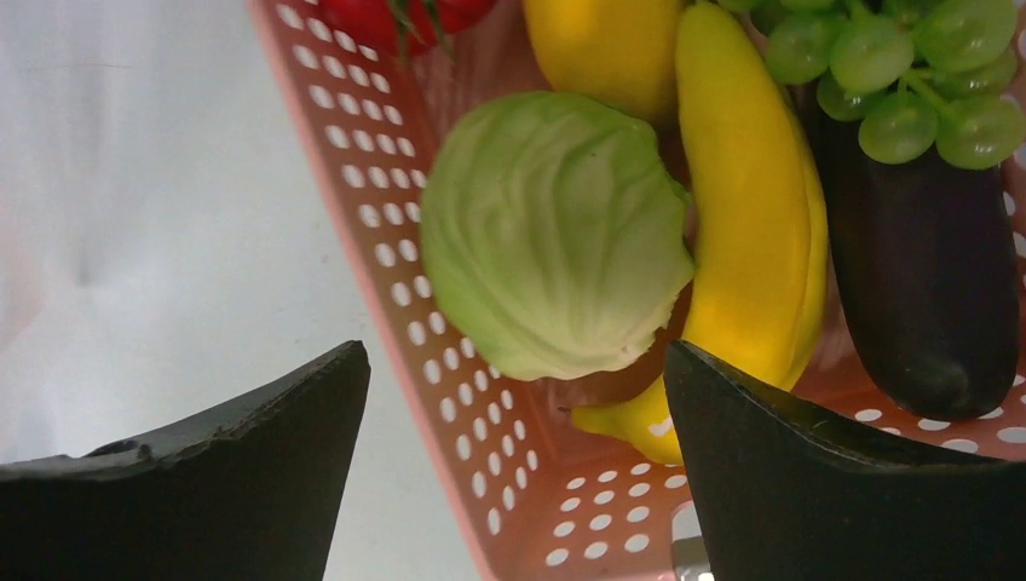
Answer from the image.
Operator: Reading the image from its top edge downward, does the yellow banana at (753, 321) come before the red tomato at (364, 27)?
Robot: no
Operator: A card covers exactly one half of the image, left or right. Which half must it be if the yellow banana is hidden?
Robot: right
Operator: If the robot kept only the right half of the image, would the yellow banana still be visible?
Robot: yes
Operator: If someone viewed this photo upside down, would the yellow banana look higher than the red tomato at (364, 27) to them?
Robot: yes
